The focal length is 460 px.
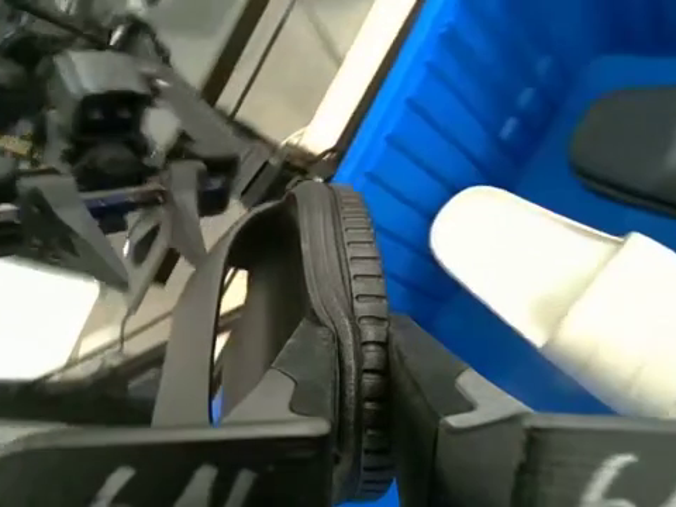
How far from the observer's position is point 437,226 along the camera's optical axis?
0.391 meters

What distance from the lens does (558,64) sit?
44.0 cm

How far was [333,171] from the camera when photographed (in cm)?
62.5

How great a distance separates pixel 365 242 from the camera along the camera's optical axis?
11.8 centimetres

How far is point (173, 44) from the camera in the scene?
36.53 inches

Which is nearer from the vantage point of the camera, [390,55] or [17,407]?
[17,407]

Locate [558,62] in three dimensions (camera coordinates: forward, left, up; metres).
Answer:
(0.440, -0.209, 0.181)

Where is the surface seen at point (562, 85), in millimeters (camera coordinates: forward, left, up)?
(454, -219, 165)

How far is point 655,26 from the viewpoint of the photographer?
37.8 cm

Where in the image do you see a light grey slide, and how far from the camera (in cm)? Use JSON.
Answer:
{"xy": [590, 310], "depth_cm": 28.7}

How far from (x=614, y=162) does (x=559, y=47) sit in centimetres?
14.9

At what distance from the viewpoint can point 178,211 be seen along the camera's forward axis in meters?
0.297

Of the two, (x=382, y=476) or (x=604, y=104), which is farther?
(x=604, y=104)

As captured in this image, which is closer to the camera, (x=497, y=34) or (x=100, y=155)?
(x=100, y=155)

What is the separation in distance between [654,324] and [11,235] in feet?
1.228

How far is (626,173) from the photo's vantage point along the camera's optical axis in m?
0.336

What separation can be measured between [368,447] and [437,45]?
33.7cm

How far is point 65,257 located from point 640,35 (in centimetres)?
48.4
